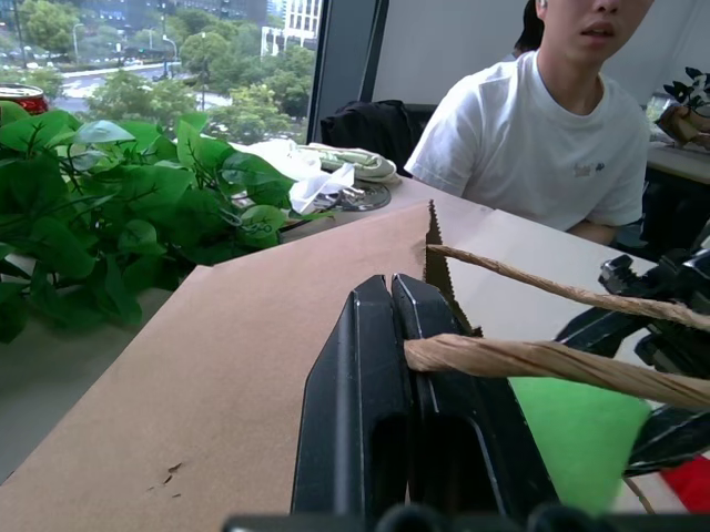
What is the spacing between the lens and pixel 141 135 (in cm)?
40.3

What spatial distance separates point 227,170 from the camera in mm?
426

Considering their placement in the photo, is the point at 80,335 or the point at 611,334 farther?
the point at 80,335

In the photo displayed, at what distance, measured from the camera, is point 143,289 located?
0.361 m

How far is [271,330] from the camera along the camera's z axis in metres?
0.159

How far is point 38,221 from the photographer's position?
0.937 ft

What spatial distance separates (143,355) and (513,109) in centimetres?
81.9

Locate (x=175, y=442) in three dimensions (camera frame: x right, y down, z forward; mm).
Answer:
(-57, 55, 135)

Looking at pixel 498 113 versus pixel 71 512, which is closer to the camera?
pixel 71 512

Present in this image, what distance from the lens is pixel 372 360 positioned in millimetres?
63

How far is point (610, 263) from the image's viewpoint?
0.770ft

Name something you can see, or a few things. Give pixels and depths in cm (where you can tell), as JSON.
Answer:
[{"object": "white shirt", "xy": [544, 133], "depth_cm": 82.1}, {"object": "cord handle", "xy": [521, 359]}]

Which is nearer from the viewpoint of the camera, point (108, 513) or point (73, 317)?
point (108, 513)

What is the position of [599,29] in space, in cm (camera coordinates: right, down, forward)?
(41.0, -40.6, 71.6)

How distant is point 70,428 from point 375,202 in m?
0.562

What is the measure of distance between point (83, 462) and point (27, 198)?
24.1 cm

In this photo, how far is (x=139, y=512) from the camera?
118 millimetres

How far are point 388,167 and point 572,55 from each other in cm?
38.6
